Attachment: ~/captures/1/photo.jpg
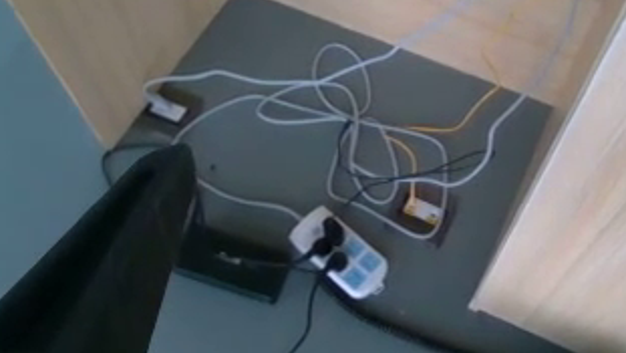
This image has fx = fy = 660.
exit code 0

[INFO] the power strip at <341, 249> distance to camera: 102.3 cm
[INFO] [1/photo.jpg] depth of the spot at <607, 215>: 61.5 cm
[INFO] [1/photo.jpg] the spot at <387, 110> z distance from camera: 113.6 cm
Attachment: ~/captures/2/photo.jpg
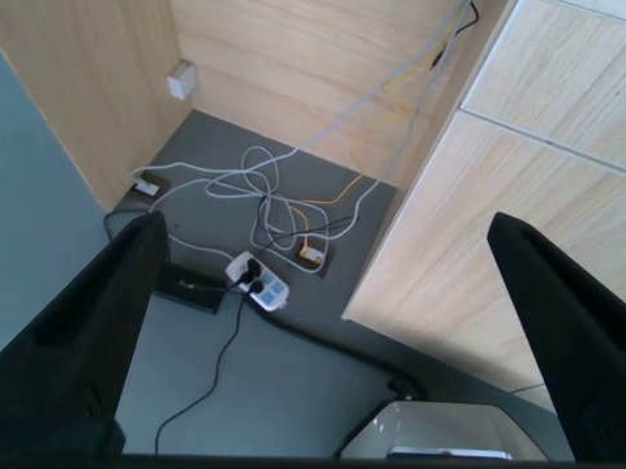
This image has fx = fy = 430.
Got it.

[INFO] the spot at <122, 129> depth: 98.9 cm
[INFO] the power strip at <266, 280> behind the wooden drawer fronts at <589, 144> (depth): 61.4 cm
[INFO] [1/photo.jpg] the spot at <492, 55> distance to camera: 108.6 cm
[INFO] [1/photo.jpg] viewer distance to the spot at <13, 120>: 118.1 cm
